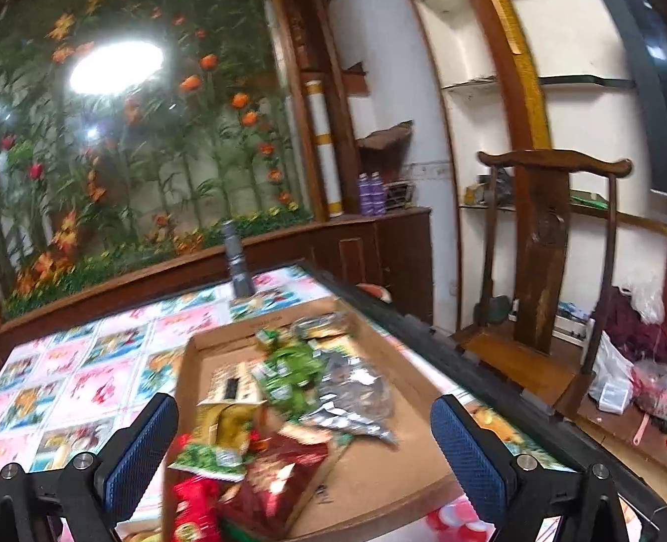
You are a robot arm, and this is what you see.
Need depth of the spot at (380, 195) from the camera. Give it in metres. 1.531 m
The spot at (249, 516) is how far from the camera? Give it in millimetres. 126 mm
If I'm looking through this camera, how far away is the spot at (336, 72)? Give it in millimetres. 1439 mm
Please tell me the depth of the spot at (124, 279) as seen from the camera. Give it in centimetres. 111.8 cm
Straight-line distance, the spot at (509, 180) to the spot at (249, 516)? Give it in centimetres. 134.6 cm
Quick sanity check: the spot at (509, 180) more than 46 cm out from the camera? yep
